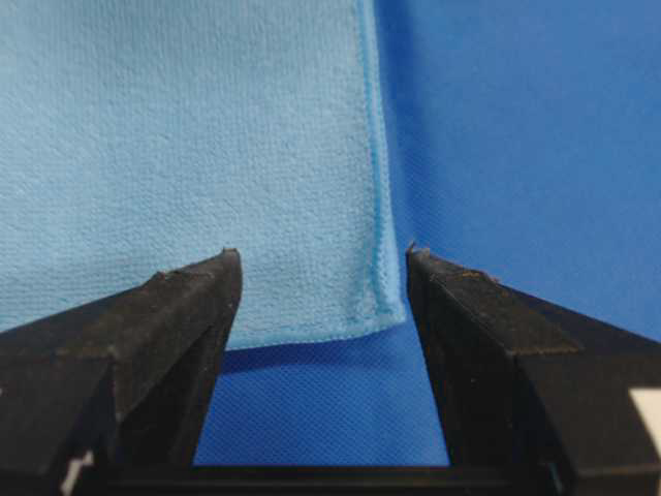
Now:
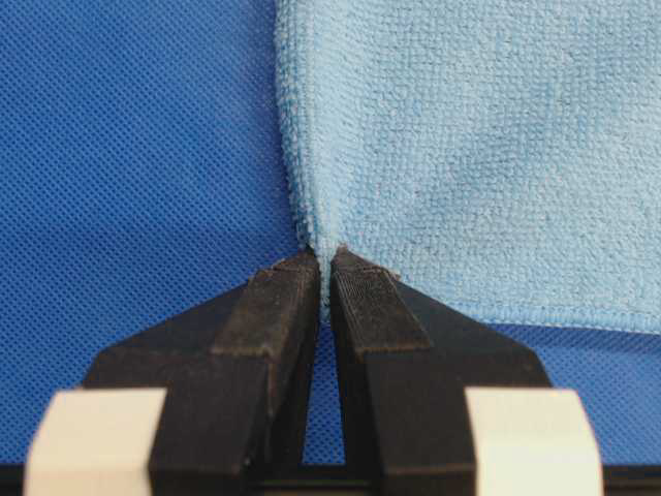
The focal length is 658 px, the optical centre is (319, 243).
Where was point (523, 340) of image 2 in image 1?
on the gripper
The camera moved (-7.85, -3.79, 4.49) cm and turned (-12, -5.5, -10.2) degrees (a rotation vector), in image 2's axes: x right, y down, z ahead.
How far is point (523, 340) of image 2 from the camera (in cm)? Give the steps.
Match in image 1: it moves with the camera, so can't triangulate
Depth by eye ≈ 10.1 cm
